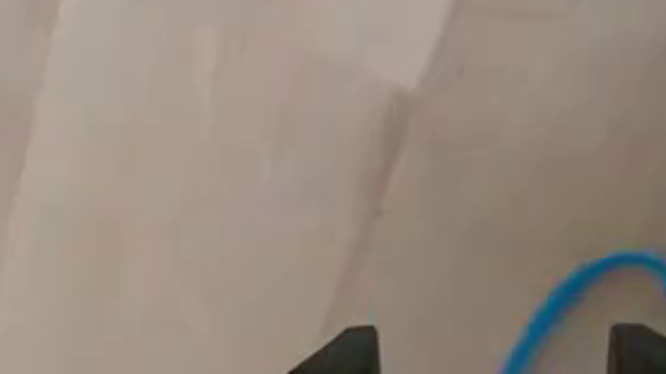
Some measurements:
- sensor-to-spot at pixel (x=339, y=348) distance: 9.6 cm
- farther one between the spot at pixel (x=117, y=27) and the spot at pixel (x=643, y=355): the spot at pixel (x=117, y=27)
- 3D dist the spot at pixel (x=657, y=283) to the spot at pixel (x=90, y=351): 14.4 cm
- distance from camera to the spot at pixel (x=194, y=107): 18.9 cm
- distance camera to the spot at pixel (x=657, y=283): 15.1 cm
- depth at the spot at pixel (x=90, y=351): 21.0 cm
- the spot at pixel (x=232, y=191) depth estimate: 18.7 cm
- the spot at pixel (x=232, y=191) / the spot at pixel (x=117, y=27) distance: 4.8 cm
